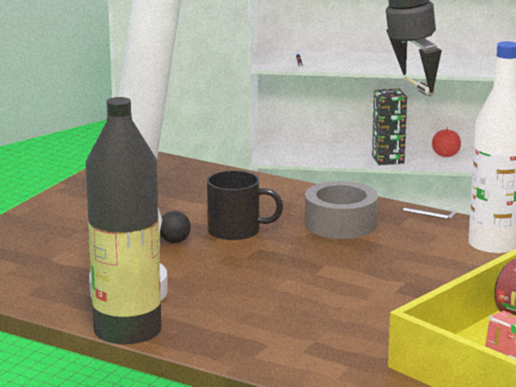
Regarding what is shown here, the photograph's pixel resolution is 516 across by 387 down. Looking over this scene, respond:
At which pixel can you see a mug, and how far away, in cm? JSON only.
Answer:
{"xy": [237, 205], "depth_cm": 212.2}

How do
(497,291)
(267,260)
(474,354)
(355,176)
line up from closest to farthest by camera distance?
(474,354), (497,291), (267,260), (355,176)

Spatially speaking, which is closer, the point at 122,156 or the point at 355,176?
the point at 122,156

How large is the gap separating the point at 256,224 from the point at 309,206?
0.270 feet

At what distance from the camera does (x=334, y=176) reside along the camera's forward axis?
4.04 metres

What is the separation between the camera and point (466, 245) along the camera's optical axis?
2.12 metres

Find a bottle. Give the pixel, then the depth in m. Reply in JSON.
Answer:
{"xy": [123, 230], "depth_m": 1.787}

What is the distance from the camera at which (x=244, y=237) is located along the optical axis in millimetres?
2145

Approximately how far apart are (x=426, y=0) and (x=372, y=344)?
45.8 centimetres

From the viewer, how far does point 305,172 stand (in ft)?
13.28

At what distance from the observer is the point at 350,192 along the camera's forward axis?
221.5cm

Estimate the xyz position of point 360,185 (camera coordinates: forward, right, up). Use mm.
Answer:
(2215, 156, 13)

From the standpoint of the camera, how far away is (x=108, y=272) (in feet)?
5.94

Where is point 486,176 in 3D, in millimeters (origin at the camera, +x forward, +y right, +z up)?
(2065, 324, 23)

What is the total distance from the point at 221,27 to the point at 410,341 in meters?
2.00

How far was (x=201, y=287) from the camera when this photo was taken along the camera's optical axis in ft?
6.55

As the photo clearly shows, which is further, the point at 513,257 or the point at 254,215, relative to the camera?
the point at 254,215

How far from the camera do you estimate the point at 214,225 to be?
2.15 meters

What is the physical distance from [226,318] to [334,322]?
0.14 metres
